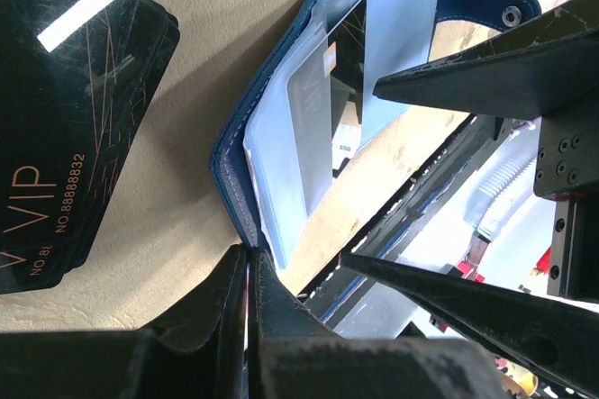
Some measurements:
Sideways move to line up with the card holder at pixel (x=431, y=2), please. I need it in centimetres. Roughly is fine. Reply in plain English.
Answer: In the left-right direction, the card holder at pixel (x=431, y=2) is displaced from the claw by 8cm right.
Sideways move to line up with the thin black rectangular VIP card at pixel (x=20, y=74), please. I need it in centimetres. Roughly is fine. Reply in plain English.
Answer: In the left-right direction, the thin black rectangular VIP card at pixel (x=20, y=74) is displaced from the claw by 4cm left.
